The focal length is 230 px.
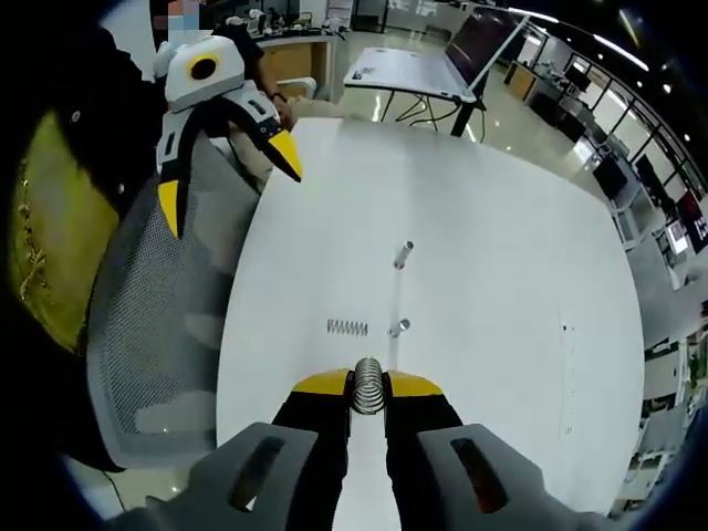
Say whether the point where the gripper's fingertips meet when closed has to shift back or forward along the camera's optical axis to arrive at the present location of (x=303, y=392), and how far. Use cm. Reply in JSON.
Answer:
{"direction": "back", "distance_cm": 4.1}

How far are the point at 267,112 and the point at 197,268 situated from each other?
235 mm

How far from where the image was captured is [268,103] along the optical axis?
0.17 meters

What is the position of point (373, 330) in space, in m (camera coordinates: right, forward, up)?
(0.012, 0.296, -0.078)

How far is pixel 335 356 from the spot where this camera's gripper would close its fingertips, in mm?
164

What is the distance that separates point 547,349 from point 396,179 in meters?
0.41

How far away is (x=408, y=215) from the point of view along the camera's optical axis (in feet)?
1.23

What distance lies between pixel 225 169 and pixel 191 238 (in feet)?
0.39

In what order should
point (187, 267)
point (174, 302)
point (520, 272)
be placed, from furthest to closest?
point (520, 272) → point (187, 267) → point (174, 302)

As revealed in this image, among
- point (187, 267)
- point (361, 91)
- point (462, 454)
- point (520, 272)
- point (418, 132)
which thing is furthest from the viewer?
point (361, 91)

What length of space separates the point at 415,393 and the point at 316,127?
1.802 feet

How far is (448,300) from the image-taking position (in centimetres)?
32.2

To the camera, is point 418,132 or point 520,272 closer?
point 520,272

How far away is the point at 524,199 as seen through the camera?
1.440 feet

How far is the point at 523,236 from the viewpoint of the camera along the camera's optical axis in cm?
39.0

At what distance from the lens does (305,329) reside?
0.945 ft

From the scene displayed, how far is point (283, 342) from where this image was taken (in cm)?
27.8

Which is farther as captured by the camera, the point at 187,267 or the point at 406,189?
the point at 406,189

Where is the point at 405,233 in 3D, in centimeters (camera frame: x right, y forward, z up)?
(6.5, 36.0, 5.6)

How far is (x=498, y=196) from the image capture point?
426 millimetres

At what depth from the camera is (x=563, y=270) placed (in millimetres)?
371

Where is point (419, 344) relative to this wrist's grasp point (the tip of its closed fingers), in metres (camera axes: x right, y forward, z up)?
(0.070, 0.167, -0.037)

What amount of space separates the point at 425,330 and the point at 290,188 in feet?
1.04

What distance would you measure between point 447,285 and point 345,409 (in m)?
0.29

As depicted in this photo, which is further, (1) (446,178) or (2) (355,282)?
(1) (446,178)

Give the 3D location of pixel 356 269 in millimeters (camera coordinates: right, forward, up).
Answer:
(-10, 328, 1)

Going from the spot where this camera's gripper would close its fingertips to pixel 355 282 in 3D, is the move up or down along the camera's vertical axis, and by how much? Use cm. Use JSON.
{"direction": "up", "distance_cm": 4.4}
